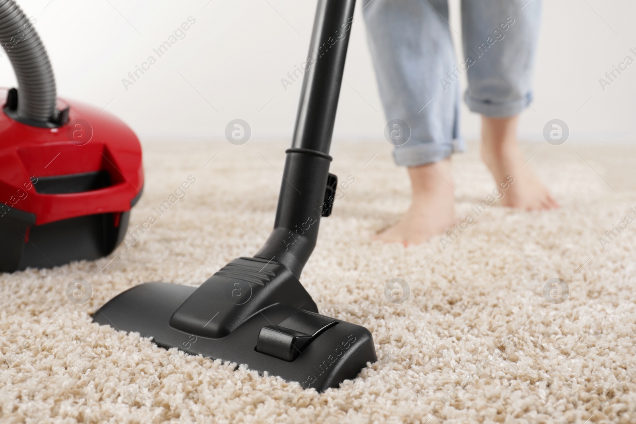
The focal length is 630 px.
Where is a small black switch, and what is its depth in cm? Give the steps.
Position in the image: (292, 335)
Endpoints: (257, 350), (331, 318)
Span in the image = sqrt((331 - 257)**2 + (350 - 318)**2) = 81 px
Physical span ~ 7.4 cm
Depth = focal length * physical span / span in the image = 630 * 7.4 / 81 = 57.6 cm
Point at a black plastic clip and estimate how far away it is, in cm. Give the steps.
Position in the image: (329, 195)
Endpoints: (325, 216), (333, 174)
Span in the image = sqrt((333 - 325)**2 + (216 - 174)**2) = 43 px
Physical span ~ 4.7 cm
Depth = focal length * physical span / span in the image = 630 * 4.7 / 43 = 68.9 cm
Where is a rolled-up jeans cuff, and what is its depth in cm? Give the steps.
Position in the image: (427, 152)
Endpoints: (394, 158), (466, 146)
Span in the image = sqrt((466 - 394)**2 + (158 - 146)**2) = 73 px
Physical span ~ 12.1 cm
Depth = focal length * physical span / span in the image = 630 * 12.1 / 73 = 104.4 cm
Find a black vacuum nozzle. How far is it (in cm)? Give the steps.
Position in the image: (247, 323)
Endpoints: (114, 298), (373, 349)
Span in the image = sqrt((373 - 114)**2 + (349 - 298)**2) = 264 px
Physical span ~ 25.4 cm
Depth = focal length * physical span / span in the image = 630 * 25.4 / 264 = 60.6 cm
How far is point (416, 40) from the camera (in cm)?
102.2
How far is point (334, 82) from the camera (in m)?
0.680
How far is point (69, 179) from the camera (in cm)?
77.1
